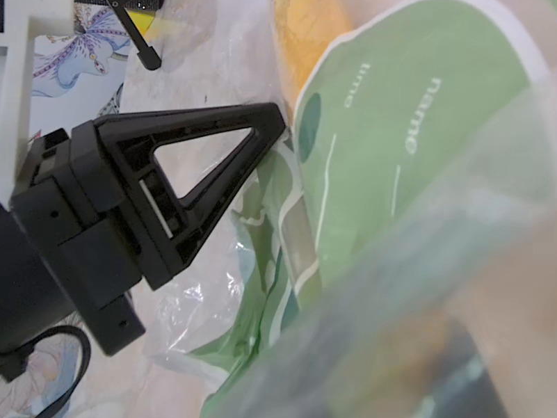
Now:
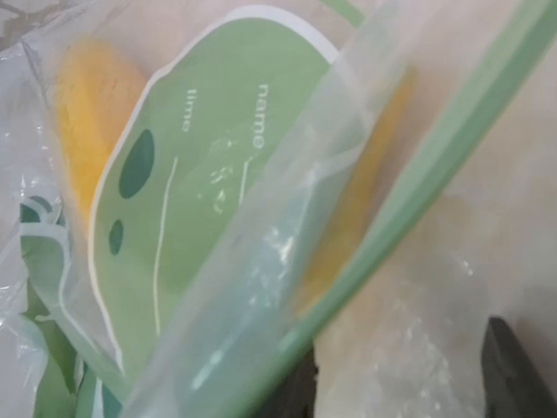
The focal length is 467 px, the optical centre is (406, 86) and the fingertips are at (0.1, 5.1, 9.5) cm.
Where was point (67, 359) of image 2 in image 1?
[264, 263]
